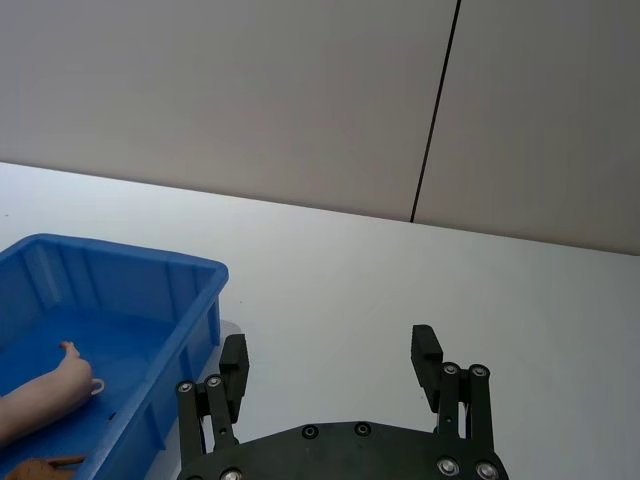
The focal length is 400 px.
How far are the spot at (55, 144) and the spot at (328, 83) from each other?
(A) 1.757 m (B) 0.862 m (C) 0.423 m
C
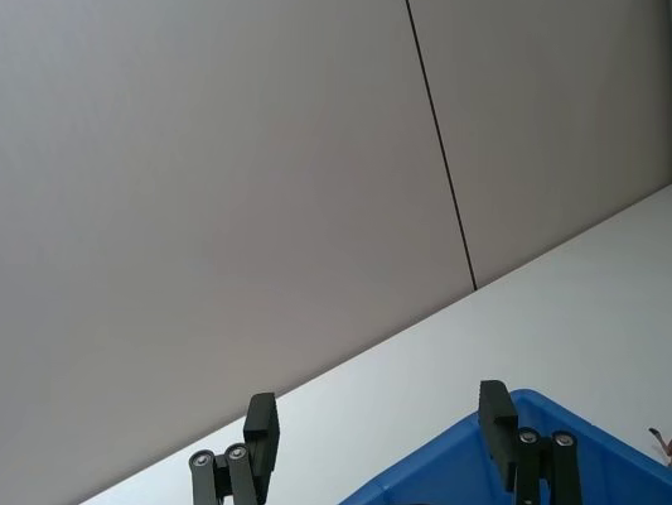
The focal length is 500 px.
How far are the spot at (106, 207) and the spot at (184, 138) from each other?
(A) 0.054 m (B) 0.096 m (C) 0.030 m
B
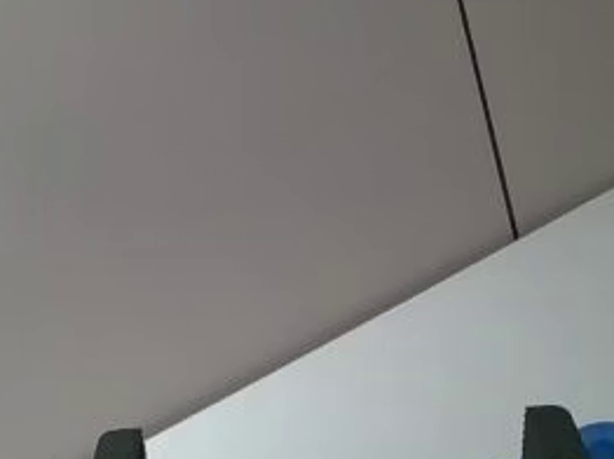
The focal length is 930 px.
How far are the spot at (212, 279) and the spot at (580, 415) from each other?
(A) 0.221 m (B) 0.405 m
A
